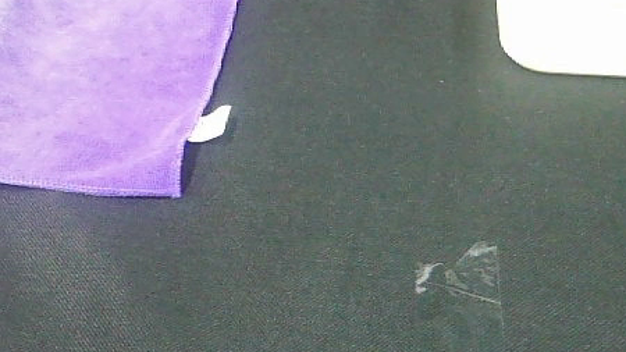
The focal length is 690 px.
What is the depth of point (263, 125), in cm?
44.7
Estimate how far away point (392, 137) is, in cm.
43.3
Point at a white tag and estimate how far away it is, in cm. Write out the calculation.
Pixel: (213, 124)
Endpoints: (188, 138), (228, 116)
Size in the image = √((228 - 188)² + (138 - 116)²) = 46 px
True size ≈ 3.0 cm
Depth = focal length × true size / size in the image = 690 × 3.0 / 46 = 45.0 cm
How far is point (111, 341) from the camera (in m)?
0.368
